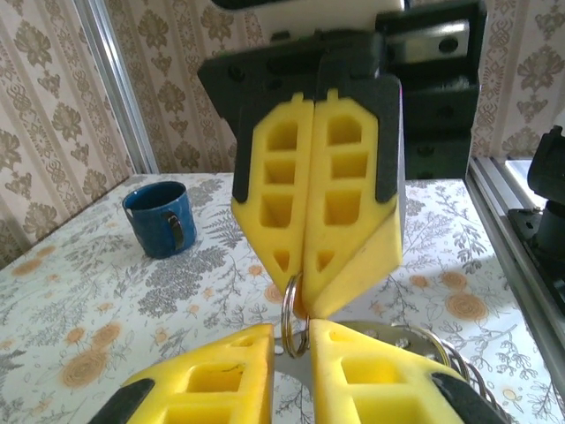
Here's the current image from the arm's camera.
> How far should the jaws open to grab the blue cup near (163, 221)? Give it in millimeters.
about 82 mm
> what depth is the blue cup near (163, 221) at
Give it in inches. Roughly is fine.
about 18 in
